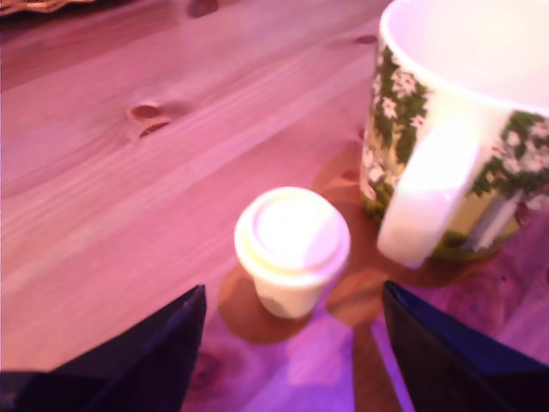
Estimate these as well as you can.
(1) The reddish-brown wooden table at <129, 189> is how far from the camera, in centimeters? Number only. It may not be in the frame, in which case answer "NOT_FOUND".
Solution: 18.5
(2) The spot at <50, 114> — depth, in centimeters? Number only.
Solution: 22.0
